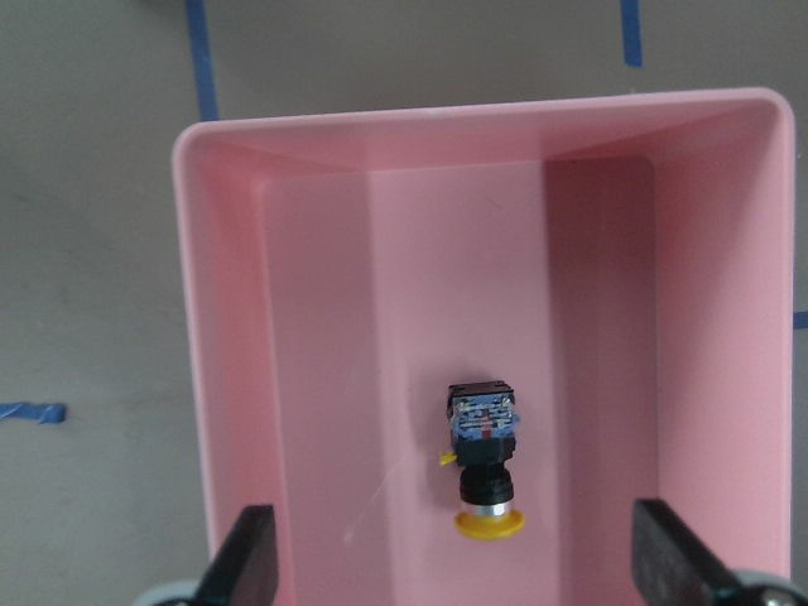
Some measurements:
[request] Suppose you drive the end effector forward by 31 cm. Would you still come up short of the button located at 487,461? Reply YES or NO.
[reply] NO.
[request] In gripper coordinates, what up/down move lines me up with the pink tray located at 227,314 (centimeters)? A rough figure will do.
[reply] Up by 4 cm.
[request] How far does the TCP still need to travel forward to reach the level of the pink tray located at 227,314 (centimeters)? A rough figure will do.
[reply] 11 cm.
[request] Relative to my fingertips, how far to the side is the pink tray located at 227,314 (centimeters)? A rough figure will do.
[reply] Left by 9 cm.
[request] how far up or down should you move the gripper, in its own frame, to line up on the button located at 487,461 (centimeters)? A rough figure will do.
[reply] Down by 4 cm.
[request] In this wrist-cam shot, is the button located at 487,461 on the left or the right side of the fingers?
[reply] Right.
